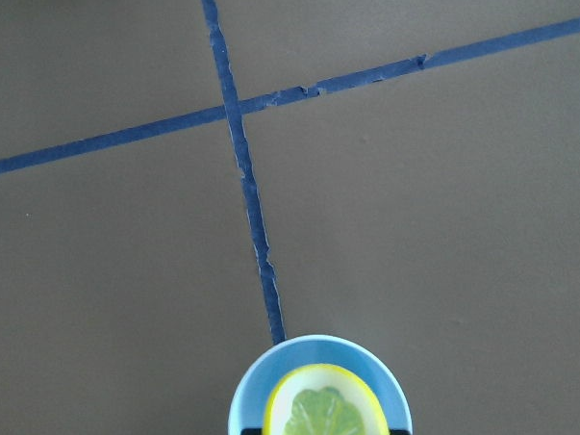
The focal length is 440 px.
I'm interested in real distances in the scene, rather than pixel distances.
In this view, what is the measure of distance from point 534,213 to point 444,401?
12.6cm

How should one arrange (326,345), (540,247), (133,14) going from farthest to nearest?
1. (133,14)
2. (540,247)
3. (326,345)

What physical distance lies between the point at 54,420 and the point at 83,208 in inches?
5.31

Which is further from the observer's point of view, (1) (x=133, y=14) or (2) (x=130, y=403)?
(1) (x=133, y=14)

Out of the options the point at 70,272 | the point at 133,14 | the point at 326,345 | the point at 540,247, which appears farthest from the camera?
the point at 133,14

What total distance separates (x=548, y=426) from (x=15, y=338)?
33.2 centimetres

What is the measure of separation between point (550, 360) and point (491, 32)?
8.19 inches

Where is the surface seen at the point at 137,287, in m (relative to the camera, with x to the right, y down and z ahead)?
(-0.098, 0.045, 0.286)

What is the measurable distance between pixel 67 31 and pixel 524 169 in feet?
1.059

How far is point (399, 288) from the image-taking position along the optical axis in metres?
0.274

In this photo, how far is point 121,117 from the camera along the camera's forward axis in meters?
0.302

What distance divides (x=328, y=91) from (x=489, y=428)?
22.7 centimetres

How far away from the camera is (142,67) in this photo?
1.001 feet

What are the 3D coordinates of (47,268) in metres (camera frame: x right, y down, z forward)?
(-0.160, 0.034, 0.292)

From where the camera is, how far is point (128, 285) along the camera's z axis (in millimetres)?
287

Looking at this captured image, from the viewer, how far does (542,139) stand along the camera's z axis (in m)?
0.278

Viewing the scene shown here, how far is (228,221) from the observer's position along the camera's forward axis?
28.7 centimetres

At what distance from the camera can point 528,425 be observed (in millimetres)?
259

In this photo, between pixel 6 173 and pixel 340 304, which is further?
pixel 6 173

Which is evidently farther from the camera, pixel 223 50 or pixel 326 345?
pixel 223 50

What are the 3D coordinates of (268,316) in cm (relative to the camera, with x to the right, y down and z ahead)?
(-1.3, 6.1, 27.8)

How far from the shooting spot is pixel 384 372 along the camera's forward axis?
212 millimetres

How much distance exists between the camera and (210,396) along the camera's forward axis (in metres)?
0.274
